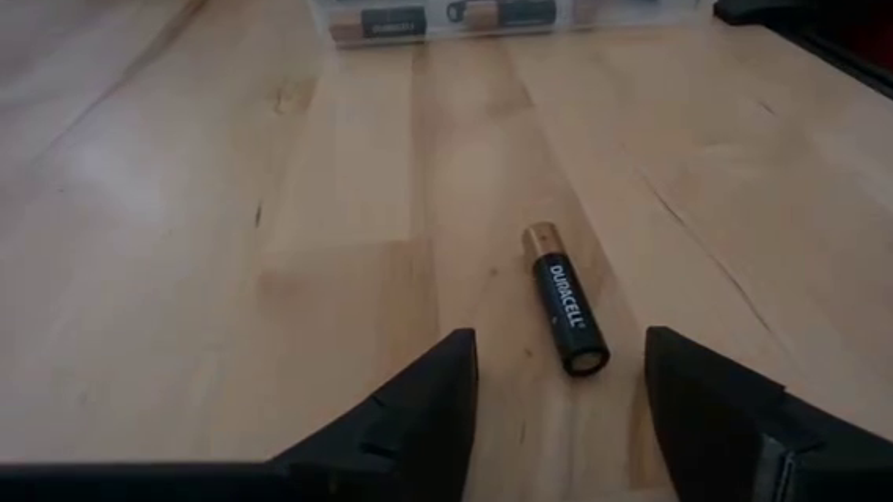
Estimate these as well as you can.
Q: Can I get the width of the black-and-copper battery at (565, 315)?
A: I'd say 1.0 centimetres.
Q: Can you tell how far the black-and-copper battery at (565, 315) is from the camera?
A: 11.2 centimetres from the camera.
